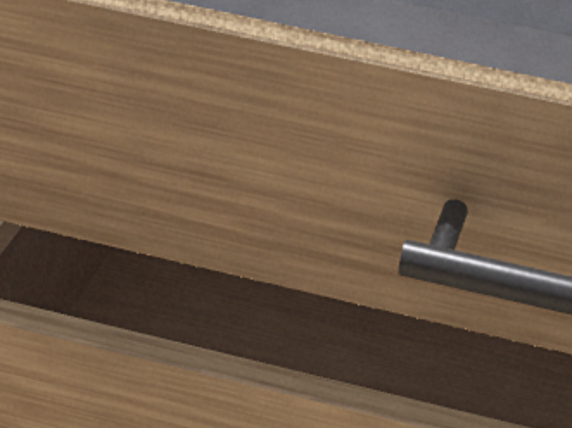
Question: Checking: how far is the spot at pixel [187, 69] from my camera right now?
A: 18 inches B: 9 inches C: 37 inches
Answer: A

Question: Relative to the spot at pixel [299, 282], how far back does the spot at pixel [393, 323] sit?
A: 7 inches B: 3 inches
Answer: A

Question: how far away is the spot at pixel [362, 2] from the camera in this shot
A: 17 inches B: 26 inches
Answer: B

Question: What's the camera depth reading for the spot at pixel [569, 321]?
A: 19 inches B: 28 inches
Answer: A

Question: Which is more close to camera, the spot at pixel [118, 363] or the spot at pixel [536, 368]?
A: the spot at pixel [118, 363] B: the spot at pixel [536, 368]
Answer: A

